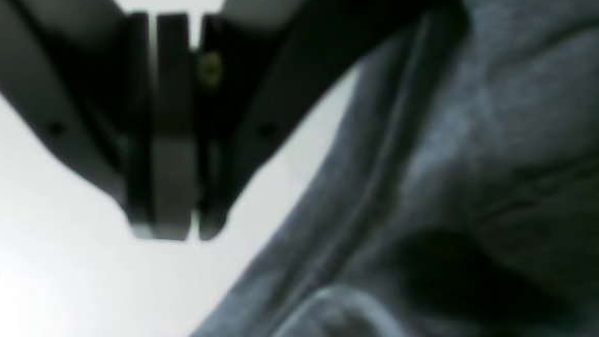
The spot at pixel (94, 298) lies at roughly 7 inches from the camera.
Along the camera's viewing axis, the spot at pixel (89, 277) is 7 inches out.
In camera coordinates, the spot at pixel (68, 299) has a depth of 7 inches.
The spot at pixel (3, 191) lies at roughly 8 inches from the camera.
The spot at pixel (17, 239) sits 7 inches from the camera.
The 3D distance between the spot at pixel (17, 239) and the spot at pixel (94, 323) comes to 2 inches.
